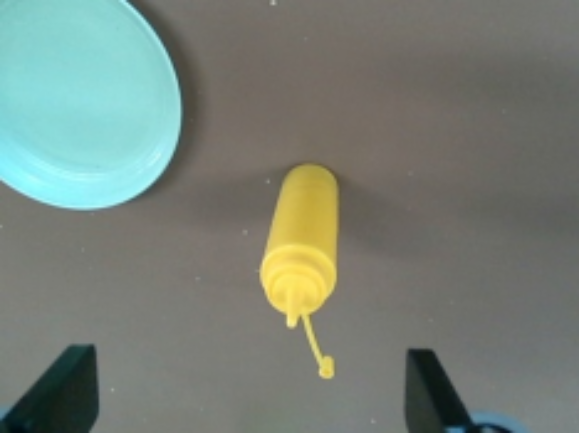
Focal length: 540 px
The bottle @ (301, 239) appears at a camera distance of 13.3 in.
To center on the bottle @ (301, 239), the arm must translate right.
